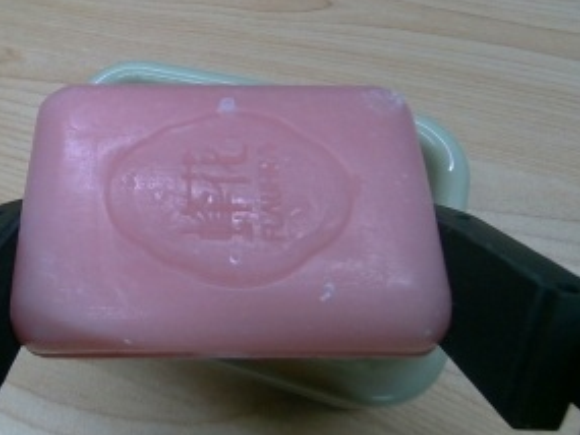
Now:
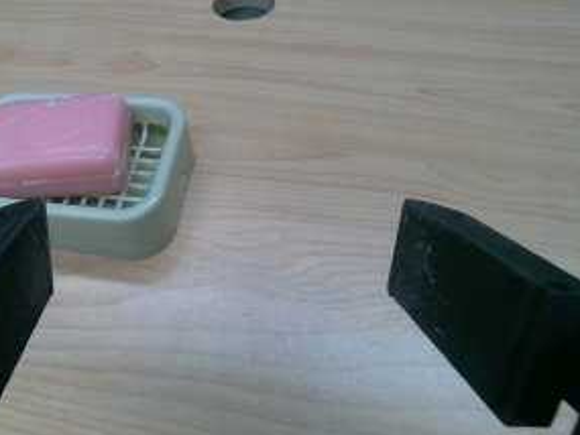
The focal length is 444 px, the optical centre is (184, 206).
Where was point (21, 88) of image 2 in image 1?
[105, 28]
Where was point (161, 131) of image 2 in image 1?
hidden
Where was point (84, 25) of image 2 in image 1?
out of view
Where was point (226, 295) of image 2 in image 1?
out of view
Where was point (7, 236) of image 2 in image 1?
on the gripper
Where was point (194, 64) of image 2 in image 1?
[398, 3]
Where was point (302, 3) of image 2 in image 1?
out of view
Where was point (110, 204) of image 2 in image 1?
hidden
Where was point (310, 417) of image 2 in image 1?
out of view
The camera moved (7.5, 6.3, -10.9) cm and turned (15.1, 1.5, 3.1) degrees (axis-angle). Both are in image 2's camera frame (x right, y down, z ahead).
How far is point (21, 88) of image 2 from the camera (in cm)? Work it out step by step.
In image 1: (105, 28)
Lens distortion: small
Corrected for the turn = (105, 28) rotated by (-15.1, -1.5, -3.1) degrees = (92, 157)
Shift in x = 92 − 21 = 71 px
Pixels from centre = 92 − 184 = -92 px
Depth = (focal length × move right − pixels from centre × move ahead) ÷ shift = (444 × 7.5 − (-92) × (-10.9)) ÷ 71 = (3330 − 1002.8) ÷ 71 = 2327.2 ÷ 71 = 32.8 cm
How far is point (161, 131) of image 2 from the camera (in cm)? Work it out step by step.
In image 1: hidden, so can't triangulate
Estimated depth ≈ 25.0 cm
